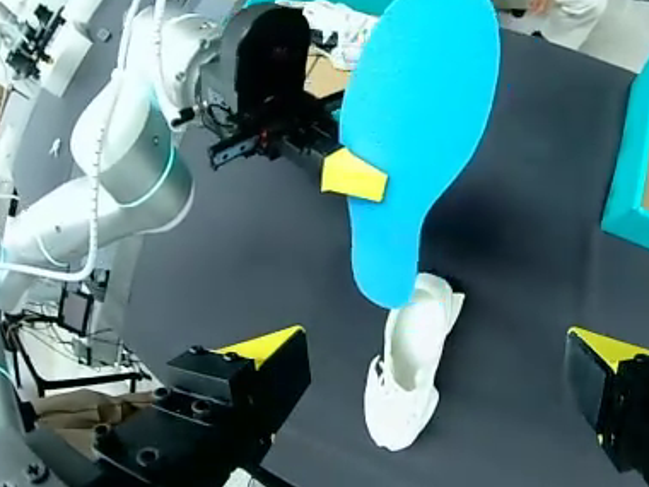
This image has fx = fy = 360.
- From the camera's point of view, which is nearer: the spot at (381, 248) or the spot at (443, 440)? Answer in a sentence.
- It's the spot at (381, 248).
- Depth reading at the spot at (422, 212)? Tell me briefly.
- Roughly 0.219 metres from the viewpoint.
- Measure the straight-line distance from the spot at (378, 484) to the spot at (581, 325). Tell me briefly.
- About 0.445 metres, straight-line.
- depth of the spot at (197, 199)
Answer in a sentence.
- Its depth is about 0.766 metres.
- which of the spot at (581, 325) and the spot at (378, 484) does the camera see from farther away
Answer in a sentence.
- The farther one is the spot at (378, 484).
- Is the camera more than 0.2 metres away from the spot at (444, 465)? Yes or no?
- Yes
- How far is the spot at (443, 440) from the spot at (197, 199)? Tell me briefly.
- 0.671 metres
